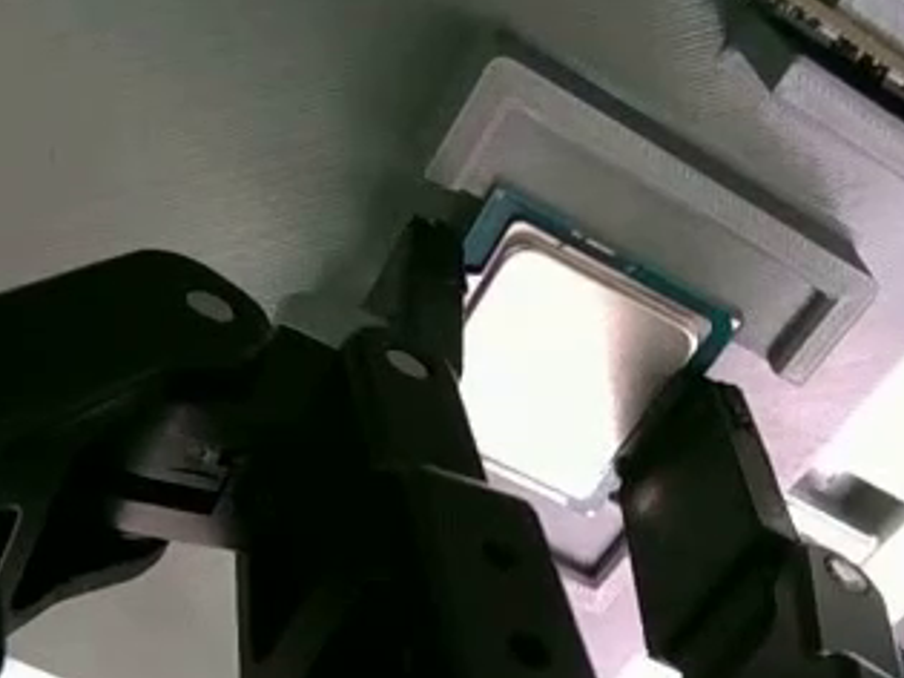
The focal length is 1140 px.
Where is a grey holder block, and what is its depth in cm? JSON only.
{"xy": [543, 133], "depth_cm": 13.6}
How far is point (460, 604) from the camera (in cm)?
8.3
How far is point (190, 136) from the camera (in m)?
0.147
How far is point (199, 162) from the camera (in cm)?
14.9
